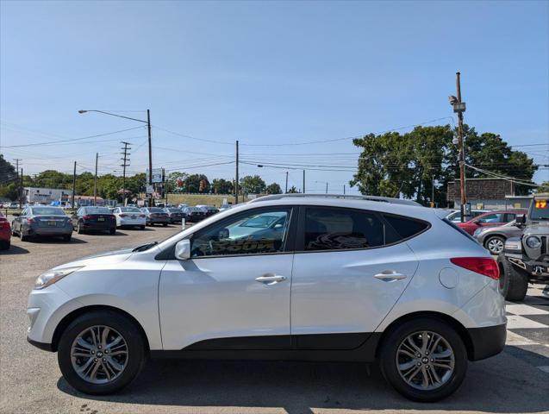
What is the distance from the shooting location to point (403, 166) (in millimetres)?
61812

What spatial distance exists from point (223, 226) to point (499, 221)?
17.9 m

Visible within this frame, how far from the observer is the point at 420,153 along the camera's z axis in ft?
201

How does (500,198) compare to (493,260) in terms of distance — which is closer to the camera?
(493,260)

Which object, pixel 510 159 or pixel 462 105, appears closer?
pixel 462 105

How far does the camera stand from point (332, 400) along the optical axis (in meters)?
3.94

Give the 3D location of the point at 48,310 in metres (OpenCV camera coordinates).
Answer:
(-2.04, 0.94, 4.00)

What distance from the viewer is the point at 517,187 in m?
72.0

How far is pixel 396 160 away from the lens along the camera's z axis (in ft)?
204

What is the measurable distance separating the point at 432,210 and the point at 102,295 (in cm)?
318

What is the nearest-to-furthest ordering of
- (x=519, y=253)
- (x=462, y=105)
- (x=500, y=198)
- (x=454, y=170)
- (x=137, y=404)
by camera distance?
(x=137, y=404) < (x=519, y=253) < (x=462, y=105) < (x=500, y=198) < (x=454, y=170)

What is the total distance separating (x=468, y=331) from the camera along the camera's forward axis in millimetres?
3924

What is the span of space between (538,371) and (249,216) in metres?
3.54

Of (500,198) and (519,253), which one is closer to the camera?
(519,253)

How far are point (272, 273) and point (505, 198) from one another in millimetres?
51957

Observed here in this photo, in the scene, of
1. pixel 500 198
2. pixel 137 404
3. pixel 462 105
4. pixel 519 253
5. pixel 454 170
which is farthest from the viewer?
pixel 454 170

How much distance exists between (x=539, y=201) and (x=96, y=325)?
28.8 feet

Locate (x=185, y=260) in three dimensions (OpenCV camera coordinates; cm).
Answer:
(-80, 48, 401)

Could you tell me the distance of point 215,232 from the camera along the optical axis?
13.6 feet

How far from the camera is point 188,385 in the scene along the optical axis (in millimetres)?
4238

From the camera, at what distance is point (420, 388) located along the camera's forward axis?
3936 millimetres

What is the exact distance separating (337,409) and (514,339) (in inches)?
136

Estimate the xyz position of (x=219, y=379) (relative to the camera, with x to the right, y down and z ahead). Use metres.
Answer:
(-0.55, 1.72, 4.42)
